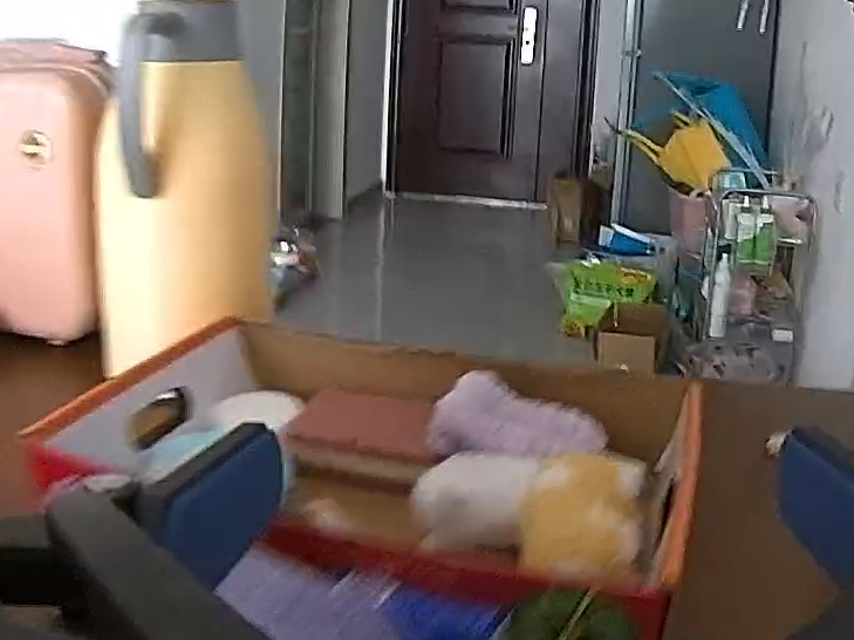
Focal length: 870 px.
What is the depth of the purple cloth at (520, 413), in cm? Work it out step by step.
Actual size ≈ 9.0 cm
Opposite edges: (431, 415), (584, 413)
Size in the image = √((584 - 431)² + (415 - 413)²) = 153 px
Distance from the camera = focal length × actual size / size in the image = 870 × 9.0 / 153 = 51.2 cm
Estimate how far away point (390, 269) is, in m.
3.62
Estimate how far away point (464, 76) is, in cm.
479.1
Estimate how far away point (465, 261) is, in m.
3.79
